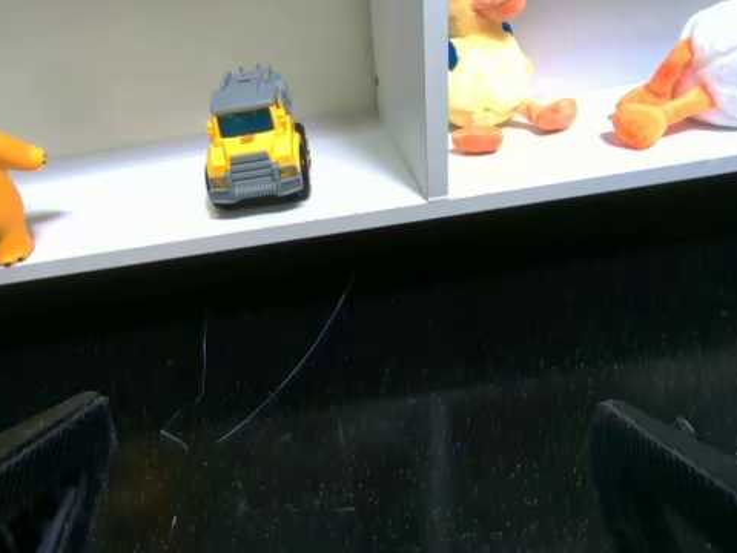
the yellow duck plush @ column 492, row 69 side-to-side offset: 0.10 meters right
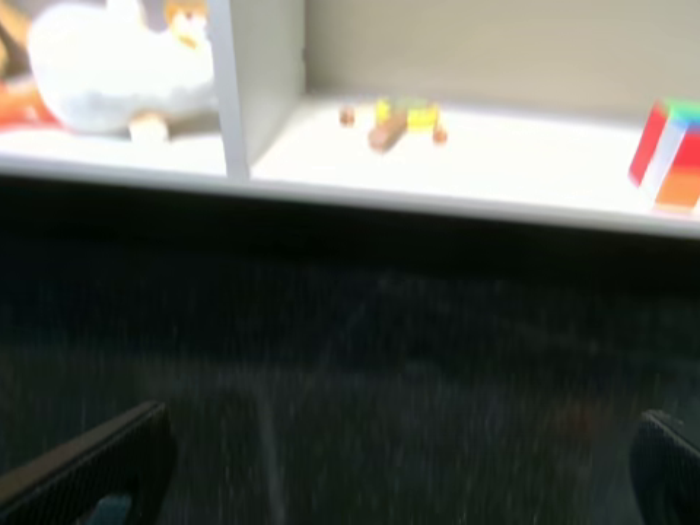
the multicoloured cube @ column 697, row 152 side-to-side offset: 0.17 meters right
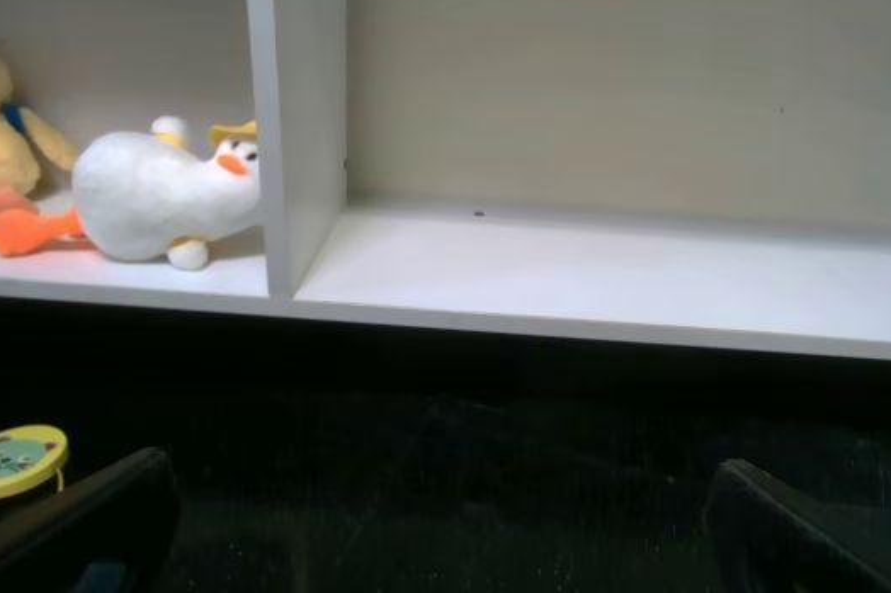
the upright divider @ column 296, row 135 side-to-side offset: 0.08 meters left
